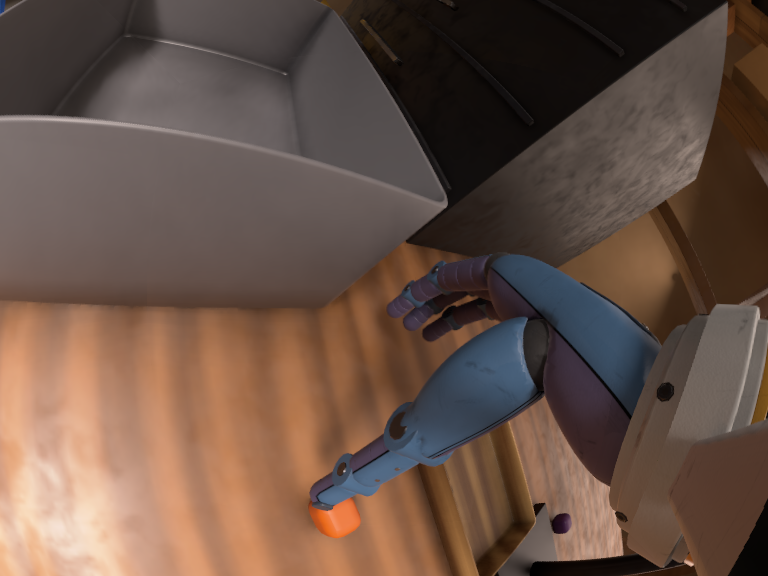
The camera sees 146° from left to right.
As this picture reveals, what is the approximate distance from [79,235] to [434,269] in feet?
0.653

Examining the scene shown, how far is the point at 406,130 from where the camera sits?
203 millimetres

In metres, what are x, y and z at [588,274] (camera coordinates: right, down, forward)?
(1.010, -0.067, 1.256)

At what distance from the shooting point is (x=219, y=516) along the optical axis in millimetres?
134

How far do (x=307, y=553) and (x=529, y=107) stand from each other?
457 mm

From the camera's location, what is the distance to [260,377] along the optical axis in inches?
8.00

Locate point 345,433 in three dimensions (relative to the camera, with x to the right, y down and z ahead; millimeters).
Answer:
(-31, 118, 224)

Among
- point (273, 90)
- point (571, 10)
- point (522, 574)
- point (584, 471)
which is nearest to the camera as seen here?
point (571, 10)

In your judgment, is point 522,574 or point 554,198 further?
point 554,198

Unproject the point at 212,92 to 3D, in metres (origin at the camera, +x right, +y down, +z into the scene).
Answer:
(-0.224, -0.255, 0.292)

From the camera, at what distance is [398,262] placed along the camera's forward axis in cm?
37.1

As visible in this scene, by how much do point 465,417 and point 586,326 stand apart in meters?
0.044

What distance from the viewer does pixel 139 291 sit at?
0.145 m

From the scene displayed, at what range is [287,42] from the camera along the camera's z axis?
366mm

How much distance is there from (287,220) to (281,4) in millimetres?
446

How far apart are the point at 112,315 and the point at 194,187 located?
0.134 meters

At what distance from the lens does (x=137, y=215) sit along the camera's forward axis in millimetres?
97

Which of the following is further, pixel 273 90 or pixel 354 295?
pixel 273 90

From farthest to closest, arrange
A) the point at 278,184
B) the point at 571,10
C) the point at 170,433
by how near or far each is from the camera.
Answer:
1. the point at 571,10
2. the point at 170,433
3. the point at 278,184

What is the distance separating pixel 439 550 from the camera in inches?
8.28

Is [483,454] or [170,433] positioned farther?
[483,454]

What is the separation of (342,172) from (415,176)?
8.8 centimetres

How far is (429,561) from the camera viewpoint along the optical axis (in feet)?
0.651
